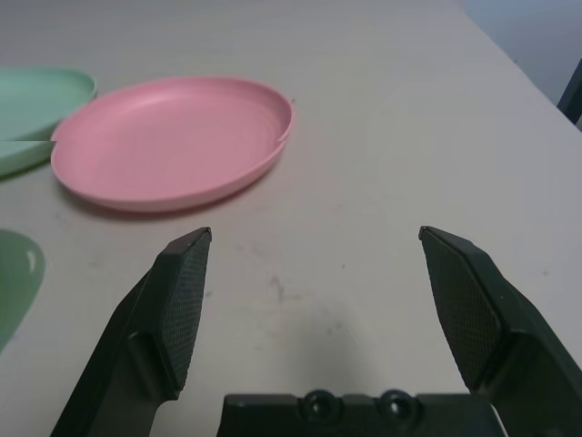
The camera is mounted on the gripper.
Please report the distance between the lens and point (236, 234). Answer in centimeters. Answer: Approx. 23.3 cm.
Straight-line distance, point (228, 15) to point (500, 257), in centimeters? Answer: Approx. 61.5 cm.
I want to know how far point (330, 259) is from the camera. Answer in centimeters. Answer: Approx. 21.7 cm.
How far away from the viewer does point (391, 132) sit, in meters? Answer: Approx. 0.327 m.
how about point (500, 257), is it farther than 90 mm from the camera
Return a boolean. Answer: True
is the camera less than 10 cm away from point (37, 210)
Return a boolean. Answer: False
